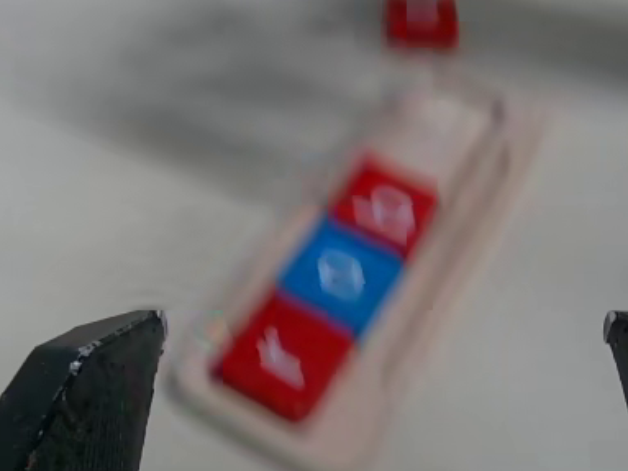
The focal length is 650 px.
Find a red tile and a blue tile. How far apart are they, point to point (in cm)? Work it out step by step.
Red tile: pixel (282, 361), depth ≈ 18.6 cm
Blue tile: pixel (340, 274), depth ≈ 20.3 cm
Offset across the image ≈ 3.0 cm
Depth offset = 20.3 - 18.6 = 1.7 cm
Total distance = √(offset across the image² + depth offset²) = √(3.0² + 1.7²) = 3.4 cm
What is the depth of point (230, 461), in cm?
17.1
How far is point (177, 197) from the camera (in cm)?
22.2
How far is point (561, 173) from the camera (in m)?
0.245
